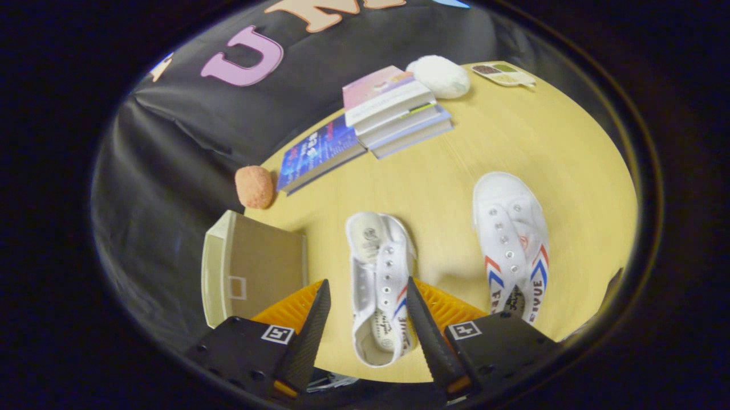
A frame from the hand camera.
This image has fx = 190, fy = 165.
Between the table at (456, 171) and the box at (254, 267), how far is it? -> About 36.3 cm, straight-line.
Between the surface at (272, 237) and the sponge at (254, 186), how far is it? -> About 26.0 cm, straight-line.
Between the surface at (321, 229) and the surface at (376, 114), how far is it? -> About 26.7 cm, straight-line.
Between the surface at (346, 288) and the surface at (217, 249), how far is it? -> About 32.2 cm, straight-line.
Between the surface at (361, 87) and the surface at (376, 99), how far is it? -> About 12.2 cm, straight-line.
